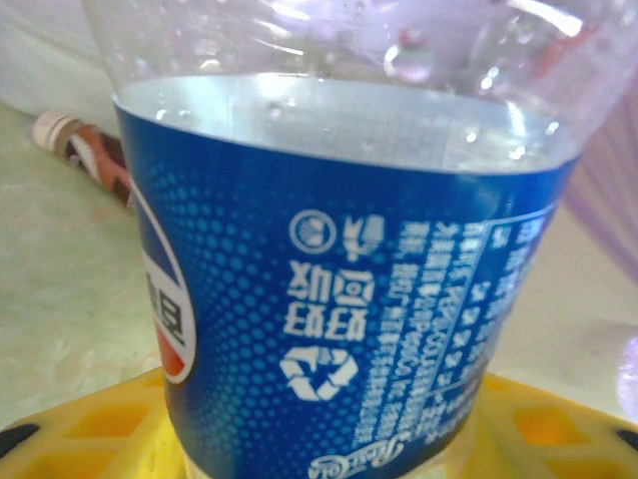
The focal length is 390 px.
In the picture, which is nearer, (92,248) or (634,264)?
(634,264)

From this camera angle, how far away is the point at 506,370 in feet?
0.75

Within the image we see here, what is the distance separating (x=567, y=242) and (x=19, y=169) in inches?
14.58

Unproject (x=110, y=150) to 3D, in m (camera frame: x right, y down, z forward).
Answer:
(-0.160, -0.068, 0.301)

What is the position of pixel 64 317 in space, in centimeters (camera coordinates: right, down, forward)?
(-17.7, 5.4, 27.1)

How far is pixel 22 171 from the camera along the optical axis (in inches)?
11.68

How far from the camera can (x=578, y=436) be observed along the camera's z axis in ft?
0.21

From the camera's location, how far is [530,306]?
0.21 metres

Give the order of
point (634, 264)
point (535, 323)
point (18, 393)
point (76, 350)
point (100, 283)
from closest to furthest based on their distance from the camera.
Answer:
point (634, 264), point (535, 323), point (18, 393), point (76, 350), point (100, 283)

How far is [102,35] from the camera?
0.907ft

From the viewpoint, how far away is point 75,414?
0.07m

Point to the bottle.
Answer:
[349, 300]

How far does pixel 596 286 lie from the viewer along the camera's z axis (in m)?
0.19

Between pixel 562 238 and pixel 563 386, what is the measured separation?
0.08 m

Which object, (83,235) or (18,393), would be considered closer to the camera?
(18,393)

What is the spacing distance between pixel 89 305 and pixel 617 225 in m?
0.33

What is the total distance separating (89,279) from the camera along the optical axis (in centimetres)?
29.1

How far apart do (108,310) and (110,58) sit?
0.597ft
